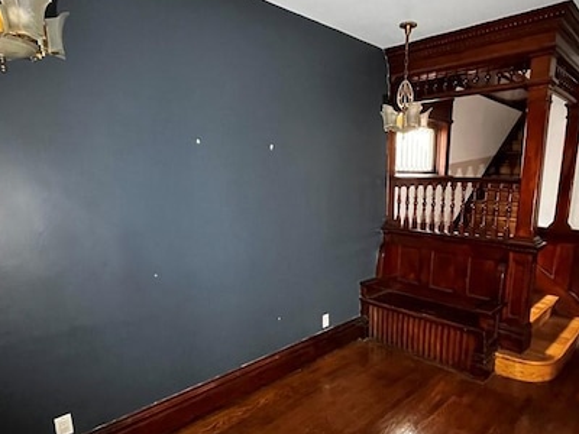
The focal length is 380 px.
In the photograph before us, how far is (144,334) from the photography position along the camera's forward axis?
7.12 ft

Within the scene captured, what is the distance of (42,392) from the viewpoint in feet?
6.15

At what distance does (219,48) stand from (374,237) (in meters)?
2.07

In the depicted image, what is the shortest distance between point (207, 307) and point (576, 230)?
3.46 m

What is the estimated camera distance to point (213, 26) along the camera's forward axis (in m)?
2.38

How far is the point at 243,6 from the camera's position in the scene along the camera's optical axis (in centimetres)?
250

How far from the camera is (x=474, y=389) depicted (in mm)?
2504

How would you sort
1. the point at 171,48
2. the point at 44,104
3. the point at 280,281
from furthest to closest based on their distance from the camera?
the point at 280,281 → the point at 171,48 → the point at 44,104

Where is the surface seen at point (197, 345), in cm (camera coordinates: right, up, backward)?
(-56, -81, -239)

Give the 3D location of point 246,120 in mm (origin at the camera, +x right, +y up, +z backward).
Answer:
(-252, 603, -2540)

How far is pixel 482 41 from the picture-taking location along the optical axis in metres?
2.78

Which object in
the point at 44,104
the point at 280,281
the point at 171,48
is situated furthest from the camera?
the point at 280,281

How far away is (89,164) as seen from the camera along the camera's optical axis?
198cm

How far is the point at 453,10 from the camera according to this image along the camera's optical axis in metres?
2.55

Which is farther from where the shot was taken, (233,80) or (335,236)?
(335,236)

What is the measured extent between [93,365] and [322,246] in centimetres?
175

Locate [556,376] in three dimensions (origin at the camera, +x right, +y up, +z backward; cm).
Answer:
(208, -125, -261)

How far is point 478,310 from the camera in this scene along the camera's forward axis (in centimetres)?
275

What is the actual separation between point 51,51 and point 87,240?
0.83 m

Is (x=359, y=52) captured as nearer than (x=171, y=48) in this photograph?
No

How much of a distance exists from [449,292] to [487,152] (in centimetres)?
354

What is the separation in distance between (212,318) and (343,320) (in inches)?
53.7

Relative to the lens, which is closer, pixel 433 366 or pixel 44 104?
pixel 44 104
